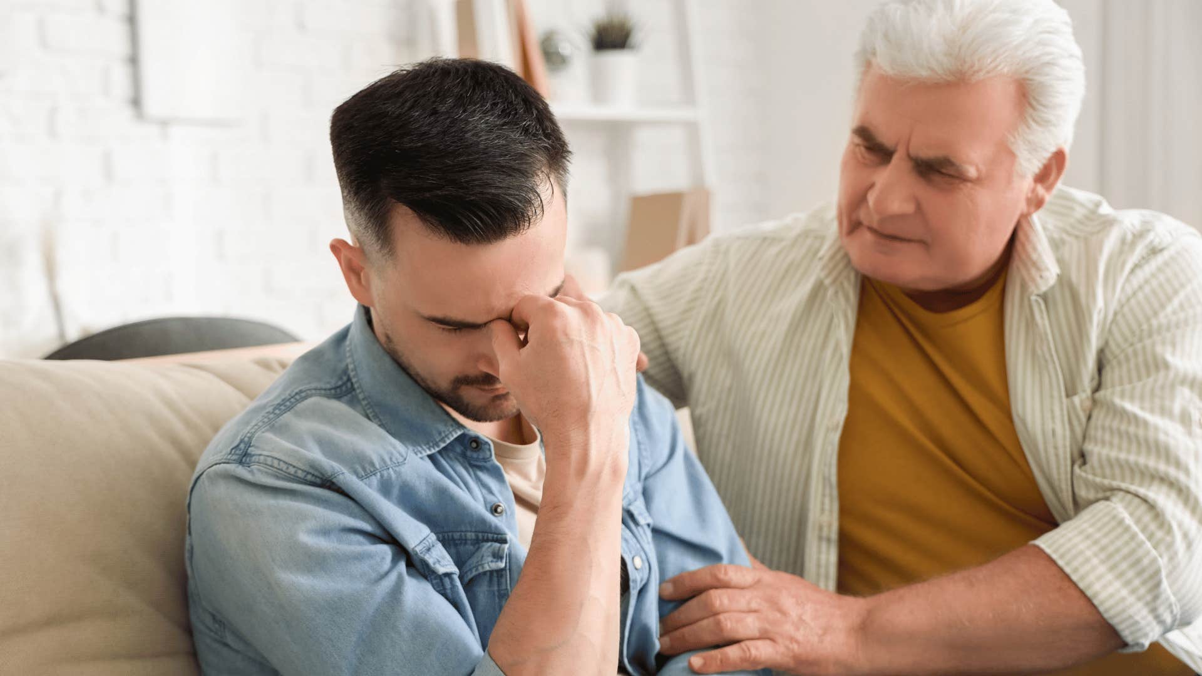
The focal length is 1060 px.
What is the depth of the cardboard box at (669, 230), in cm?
307.4
